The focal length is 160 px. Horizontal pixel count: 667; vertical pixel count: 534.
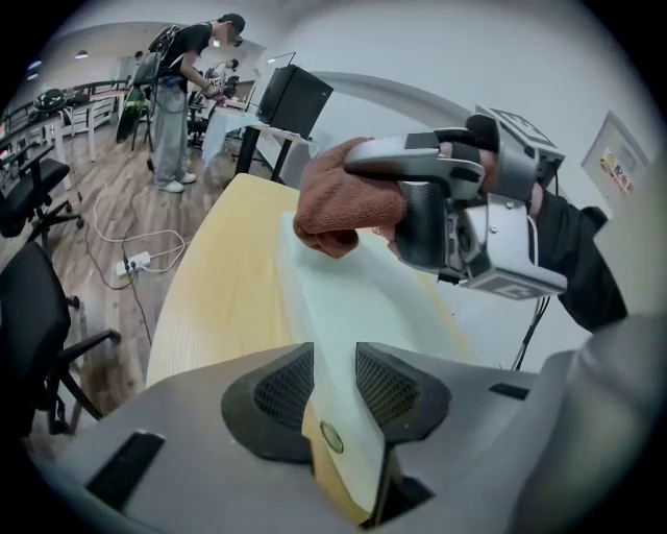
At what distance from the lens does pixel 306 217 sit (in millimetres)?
124

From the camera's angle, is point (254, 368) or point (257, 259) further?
point (257, 259)

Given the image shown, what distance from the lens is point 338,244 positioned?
5.39 inches

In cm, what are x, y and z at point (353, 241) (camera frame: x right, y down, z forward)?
(1.8, -2.2, 14.0)

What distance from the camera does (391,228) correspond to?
0.434 ft

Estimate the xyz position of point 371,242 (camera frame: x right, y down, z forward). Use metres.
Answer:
(0.063, -0.039, 0.261)

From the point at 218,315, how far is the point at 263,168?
272.5 centimetres

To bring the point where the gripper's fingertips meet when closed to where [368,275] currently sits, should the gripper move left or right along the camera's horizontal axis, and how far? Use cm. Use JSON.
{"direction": "right", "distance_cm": 3.1}

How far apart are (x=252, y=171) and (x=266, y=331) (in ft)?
8.157

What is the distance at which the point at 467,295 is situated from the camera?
28.88 inches

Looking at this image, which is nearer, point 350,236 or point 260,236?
point 350,236

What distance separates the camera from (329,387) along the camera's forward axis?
9.4cm

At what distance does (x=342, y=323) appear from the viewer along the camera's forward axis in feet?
0.400

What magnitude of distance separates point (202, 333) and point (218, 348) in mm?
21

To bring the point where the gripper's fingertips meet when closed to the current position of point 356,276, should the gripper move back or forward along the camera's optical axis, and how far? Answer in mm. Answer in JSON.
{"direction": "forward", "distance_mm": 56}

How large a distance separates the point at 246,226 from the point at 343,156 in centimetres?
18.2

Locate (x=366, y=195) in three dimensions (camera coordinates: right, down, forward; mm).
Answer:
(26, -56, 119)

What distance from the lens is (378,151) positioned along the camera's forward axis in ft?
0.367

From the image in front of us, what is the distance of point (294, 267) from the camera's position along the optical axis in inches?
5.81

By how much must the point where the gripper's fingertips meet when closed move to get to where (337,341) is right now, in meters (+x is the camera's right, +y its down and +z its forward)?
(-0.006, 0.006, 0.005)

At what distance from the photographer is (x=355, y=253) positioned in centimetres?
19.8

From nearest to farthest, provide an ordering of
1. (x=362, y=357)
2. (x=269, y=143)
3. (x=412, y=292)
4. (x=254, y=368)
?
(x=254, y=368) → (x=362, y=357) → (x=412, y=292) → (x=269, y=143)

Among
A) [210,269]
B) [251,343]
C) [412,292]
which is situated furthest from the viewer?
[412,292]

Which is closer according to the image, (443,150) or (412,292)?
(443,150)

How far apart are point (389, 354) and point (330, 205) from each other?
110 millimetres

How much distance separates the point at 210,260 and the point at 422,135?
0.846 ft

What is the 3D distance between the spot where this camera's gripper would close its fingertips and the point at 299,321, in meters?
0.049
